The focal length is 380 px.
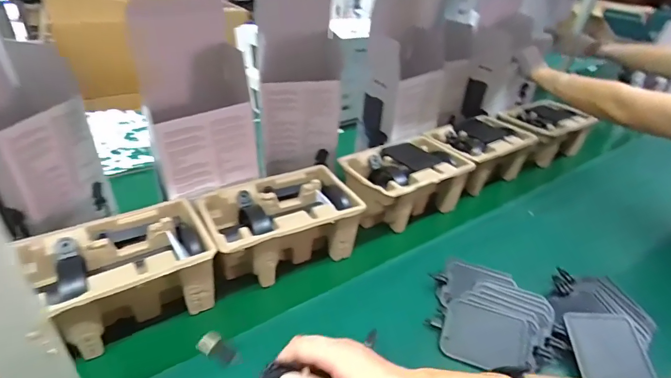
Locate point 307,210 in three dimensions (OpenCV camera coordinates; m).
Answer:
(-0.042, 0.032, 0.568)

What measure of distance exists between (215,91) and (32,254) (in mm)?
352

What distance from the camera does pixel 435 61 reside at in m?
0.839

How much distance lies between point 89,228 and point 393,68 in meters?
0.568

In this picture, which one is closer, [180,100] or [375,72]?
[180,100]

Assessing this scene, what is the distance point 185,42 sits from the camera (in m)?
0.613

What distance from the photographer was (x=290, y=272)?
627 mm

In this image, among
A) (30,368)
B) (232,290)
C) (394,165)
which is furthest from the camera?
(394,165)

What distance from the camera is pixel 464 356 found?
0.479 metres

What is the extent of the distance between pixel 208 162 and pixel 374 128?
379mm

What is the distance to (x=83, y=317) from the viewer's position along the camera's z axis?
17.15 inches

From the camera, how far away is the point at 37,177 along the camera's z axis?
0.506 m

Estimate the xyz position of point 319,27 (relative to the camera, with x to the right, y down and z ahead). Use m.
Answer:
(-0.033, -0.323, 0.766)

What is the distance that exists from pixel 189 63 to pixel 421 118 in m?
0.480

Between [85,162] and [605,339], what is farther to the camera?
[85,162]

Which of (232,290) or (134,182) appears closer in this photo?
(232,290)

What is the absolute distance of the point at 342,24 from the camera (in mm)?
1108

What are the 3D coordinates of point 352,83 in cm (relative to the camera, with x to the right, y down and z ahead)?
(4.7, -29.5, 106.7)

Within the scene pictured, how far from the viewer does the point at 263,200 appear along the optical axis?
601mm

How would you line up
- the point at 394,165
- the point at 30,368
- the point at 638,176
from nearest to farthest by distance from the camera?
1. the point at 30,368
2. the point at 394,165
3. the point at 638,176

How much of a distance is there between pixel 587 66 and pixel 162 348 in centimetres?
222.8

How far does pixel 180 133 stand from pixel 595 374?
61.1cm

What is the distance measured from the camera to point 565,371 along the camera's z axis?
0.463 m
